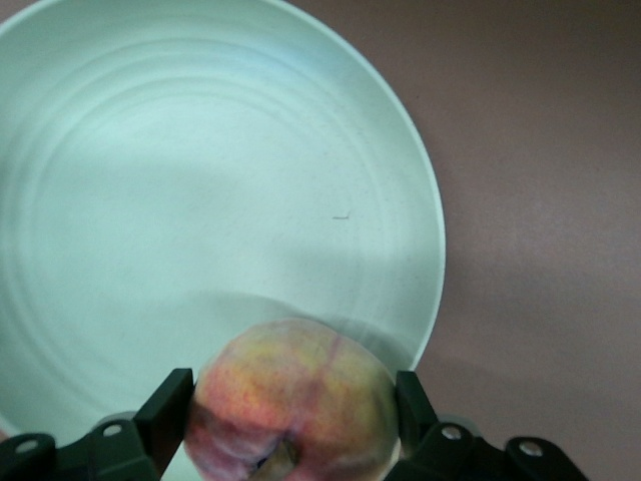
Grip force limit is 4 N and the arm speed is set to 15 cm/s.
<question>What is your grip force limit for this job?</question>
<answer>My grip force limit is 4 N.</answer>
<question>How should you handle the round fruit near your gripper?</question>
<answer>I should hold it gently, because squeezing too hard could bruise it.</answer>
<question>Let me know whether the surface at <385, 16> is farther from the camera than 0.08 metres. (yes/no)</question>
<answer>Yes</answer>
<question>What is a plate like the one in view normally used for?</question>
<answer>It is normally used for serving or holding food.</answer>
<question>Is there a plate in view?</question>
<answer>Yes, there is a plate in view.</answer>
<question>Please report the distance between the lens and the pale green plate near <201, 201>.</question>
<answer>0.190 metres</answer>
